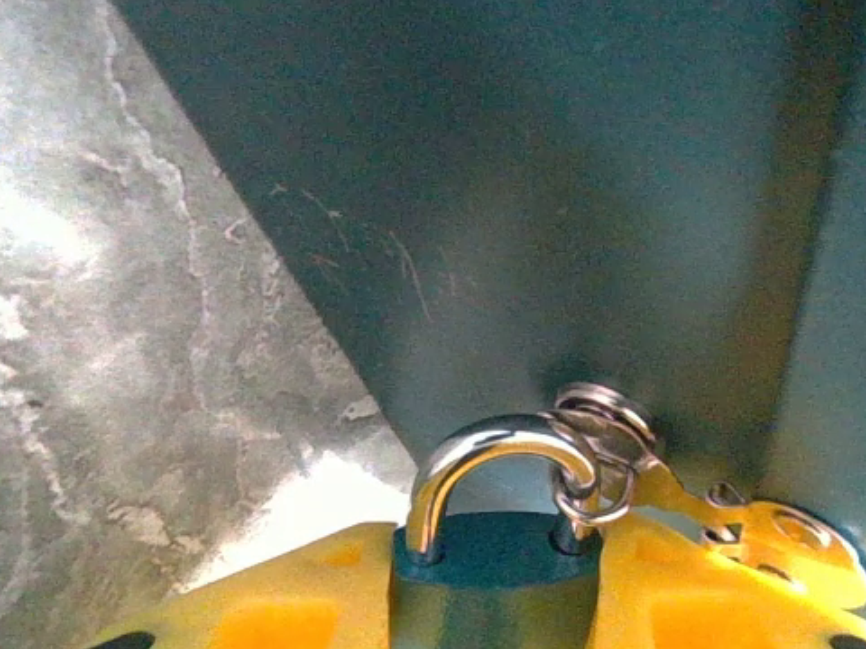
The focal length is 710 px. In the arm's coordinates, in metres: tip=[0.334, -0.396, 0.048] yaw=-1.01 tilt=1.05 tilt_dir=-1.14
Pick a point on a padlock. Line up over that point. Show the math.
Padlock: pixel (489, 613)
Spot straight below the gripper: (308, 475)
Offset right in the image: about -0.012 m, ignoring height (the point only appears right of the landing spot because of the viewpoint)
Offset up in the image: about 0.011 m, ignoring height (the point only appears below the landing spot because of the viewpoint)
Image right, in the arm's axes = (cos(yaw), sin(yaw)) = (cos(-1.01), sin(-1.01)) = (0.532, -0.847)
Image up, in the arm's axes = (-sin(yaw), cos(yaw)) = (0.847, 0.532)
Move = offset right * image right + offset up * image up = -0.012 * (0.532, -0.847) + 0.011 * (0.847, 0.532) = (0.003, 0.016) m
Target = tip + move = (0.334, -0.396) + (0.003, 0.016) = (0.337, -0.380) m
Length of the move = sqrt(0.003^2 + 0.016^2) = 0.016 m
Lined up before the move (within 0.02 m)? 0.016 < 0.02, so yes
